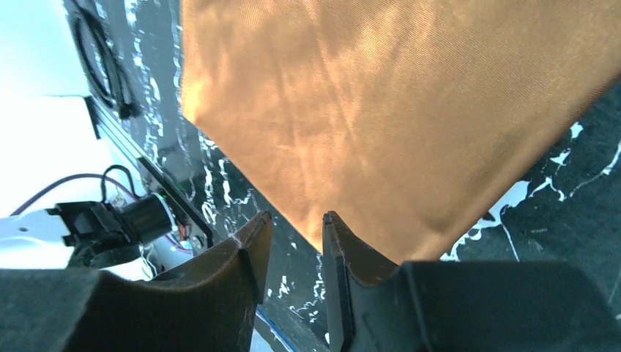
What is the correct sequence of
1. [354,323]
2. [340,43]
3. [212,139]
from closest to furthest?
[354,323] < [340,43] < [212,139]

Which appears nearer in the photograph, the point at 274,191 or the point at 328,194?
the point at 328,194

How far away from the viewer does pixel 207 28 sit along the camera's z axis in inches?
9.18

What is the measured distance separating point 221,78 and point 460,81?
7.07 inches

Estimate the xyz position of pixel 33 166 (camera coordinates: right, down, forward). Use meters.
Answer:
(-0.499, -0.022, 0.564)

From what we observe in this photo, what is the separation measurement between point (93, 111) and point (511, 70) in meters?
0.68

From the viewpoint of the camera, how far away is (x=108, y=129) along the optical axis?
57.4cm

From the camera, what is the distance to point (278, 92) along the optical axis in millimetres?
206

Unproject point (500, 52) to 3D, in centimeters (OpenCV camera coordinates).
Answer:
(7.0, -4.6, 11.5)

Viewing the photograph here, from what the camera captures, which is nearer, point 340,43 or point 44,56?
point 340,43

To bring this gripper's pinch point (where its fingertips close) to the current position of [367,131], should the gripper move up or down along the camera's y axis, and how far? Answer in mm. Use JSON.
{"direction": "up", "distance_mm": 43}

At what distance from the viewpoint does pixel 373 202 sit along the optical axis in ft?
0.61

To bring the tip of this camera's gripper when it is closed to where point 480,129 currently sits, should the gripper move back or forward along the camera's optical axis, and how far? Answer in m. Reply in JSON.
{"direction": "back", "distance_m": 0.019}

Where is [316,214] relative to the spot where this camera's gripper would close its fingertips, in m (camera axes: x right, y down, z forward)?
(0.012, 0.007, 0.077)

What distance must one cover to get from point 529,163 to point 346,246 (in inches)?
3.32

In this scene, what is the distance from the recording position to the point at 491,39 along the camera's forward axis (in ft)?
0.38

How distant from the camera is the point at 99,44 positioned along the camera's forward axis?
40.3 cm

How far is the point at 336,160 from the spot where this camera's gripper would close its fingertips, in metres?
0.06

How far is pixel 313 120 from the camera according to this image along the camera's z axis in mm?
195

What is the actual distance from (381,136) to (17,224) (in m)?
0.38

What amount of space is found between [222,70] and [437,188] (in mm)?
178

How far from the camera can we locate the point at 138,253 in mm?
424

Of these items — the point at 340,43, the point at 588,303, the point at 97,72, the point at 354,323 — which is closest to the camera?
the point at 588,303

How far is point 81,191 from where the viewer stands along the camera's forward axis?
25.70 inches

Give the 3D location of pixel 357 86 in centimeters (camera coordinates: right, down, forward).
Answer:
(2.4, -4.8, 16.4)

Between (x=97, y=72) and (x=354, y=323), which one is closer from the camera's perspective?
(x=354, y=323)
